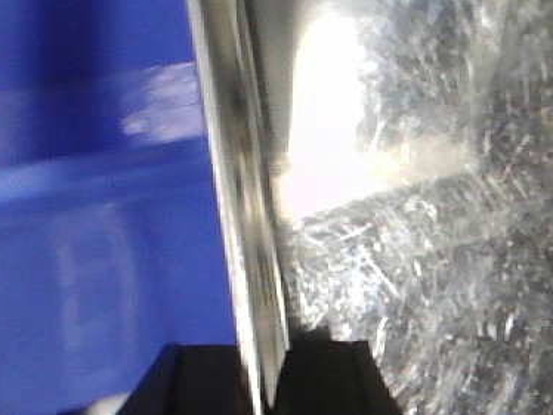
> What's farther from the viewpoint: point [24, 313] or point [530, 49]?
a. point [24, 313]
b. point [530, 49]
a.
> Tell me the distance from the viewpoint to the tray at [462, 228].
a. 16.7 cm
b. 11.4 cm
a.
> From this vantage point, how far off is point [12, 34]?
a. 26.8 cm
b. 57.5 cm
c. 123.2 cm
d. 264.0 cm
b.
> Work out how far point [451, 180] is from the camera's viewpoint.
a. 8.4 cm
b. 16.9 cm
b.
